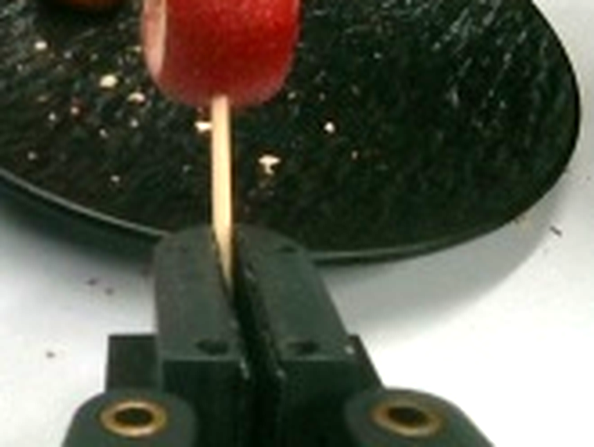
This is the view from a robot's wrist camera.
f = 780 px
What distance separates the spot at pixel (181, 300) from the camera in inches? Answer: 3.3
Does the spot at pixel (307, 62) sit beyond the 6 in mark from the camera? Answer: Yes.
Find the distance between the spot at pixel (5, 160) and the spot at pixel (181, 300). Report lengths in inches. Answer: 3.8
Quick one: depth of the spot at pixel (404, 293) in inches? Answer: 7.8
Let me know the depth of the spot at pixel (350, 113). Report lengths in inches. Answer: 9.0
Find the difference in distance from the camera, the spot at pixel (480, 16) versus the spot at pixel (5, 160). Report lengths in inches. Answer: 4.3
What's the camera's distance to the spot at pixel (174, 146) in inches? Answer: 7.7
